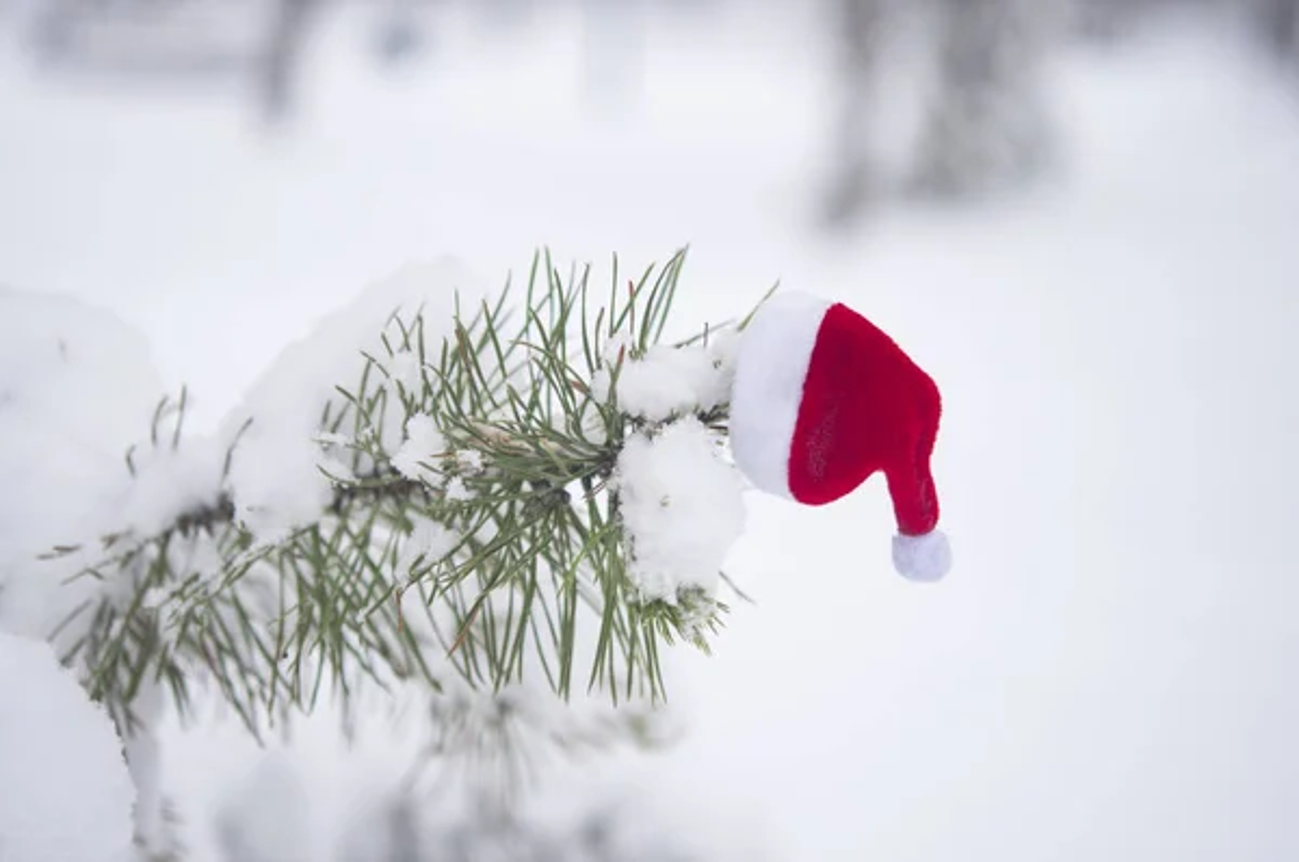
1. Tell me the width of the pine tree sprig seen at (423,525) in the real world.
5.2 inches
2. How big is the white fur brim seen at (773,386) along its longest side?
2.4 inches
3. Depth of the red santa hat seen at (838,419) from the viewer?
16.2 inches
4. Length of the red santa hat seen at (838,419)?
3.9 inches
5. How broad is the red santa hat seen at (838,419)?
2.5 inches
